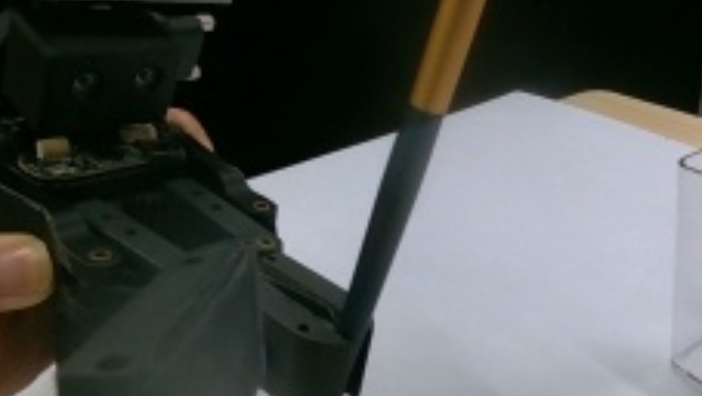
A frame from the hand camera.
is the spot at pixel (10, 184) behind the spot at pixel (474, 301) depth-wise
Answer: nope
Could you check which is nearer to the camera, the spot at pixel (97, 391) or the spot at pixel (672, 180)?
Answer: the spot at pixel (97, 391)
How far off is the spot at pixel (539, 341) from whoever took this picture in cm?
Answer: 31.8 centimetres
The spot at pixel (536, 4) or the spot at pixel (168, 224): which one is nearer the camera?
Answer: the spot at pixel (168, 224)
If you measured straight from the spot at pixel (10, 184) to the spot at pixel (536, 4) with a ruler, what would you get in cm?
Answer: 142.7 centimetres
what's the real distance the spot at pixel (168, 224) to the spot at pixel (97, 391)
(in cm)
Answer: 15.1 centimetres
